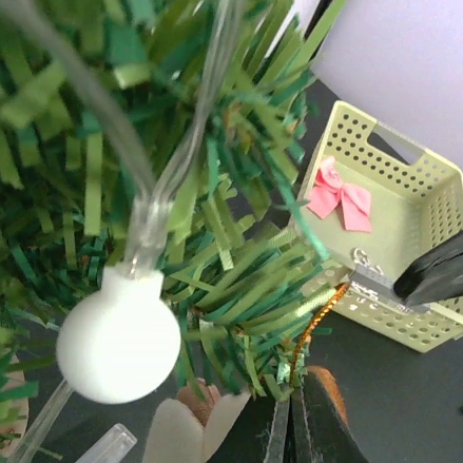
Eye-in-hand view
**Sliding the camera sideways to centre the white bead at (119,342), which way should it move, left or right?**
left

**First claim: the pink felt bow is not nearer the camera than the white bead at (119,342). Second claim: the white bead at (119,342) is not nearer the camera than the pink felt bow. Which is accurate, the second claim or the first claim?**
the first claim

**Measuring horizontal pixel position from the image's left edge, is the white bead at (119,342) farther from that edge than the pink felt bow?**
no

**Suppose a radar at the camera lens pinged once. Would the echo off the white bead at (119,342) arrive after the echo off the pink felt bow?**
no

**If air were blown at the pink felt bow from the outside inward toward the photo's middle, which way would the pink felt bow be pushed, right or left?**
left

